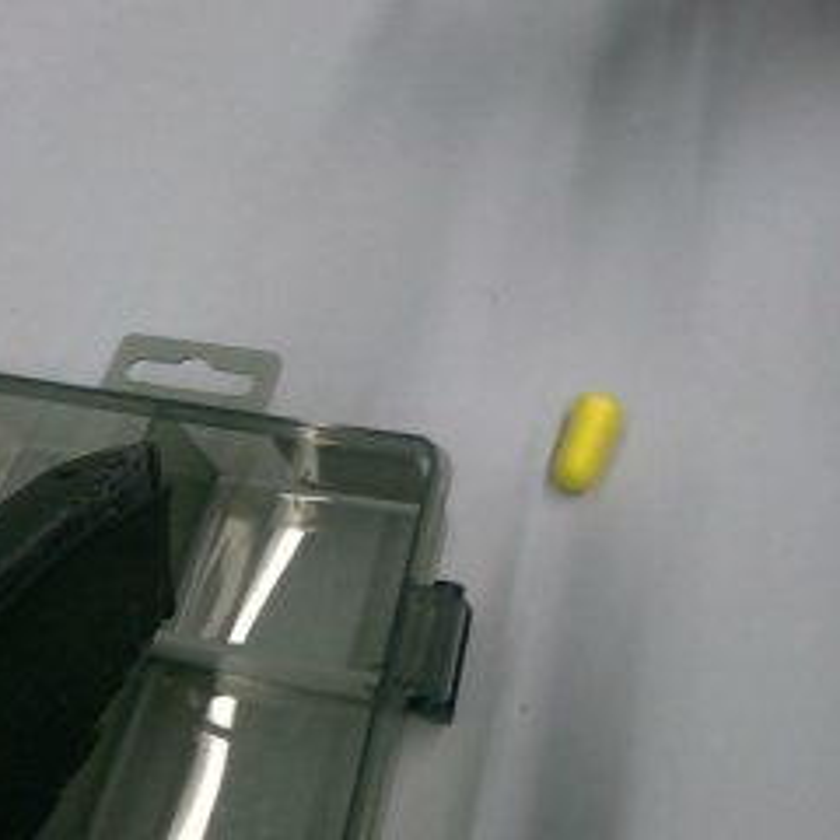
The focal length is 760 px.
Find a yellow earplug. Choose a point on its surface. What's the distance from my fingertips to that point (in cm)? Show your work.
Where the fingertips would meet: pixel (537, 470), depth ≈ 11.4 cm
Yellow earplug: pixel (593, 421), depth ≈ 19.5 cm
Forward = object depth - fingertip depth = 19.5 - 11.4 = 8.1 cm
Right of the fingertips ≈ 2.1 cm
Down from the fingertips ≈ -0.7 cm
Distance = sqrt(forward^2 + right^2 + down^2) = sqrt(8.1^2 + 2.1^2 + (-0.7)^2) = 8.4 cm
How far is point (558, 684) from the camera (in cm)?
17.7
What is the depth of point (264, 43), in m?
0.291
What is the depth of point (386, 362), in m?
0.221
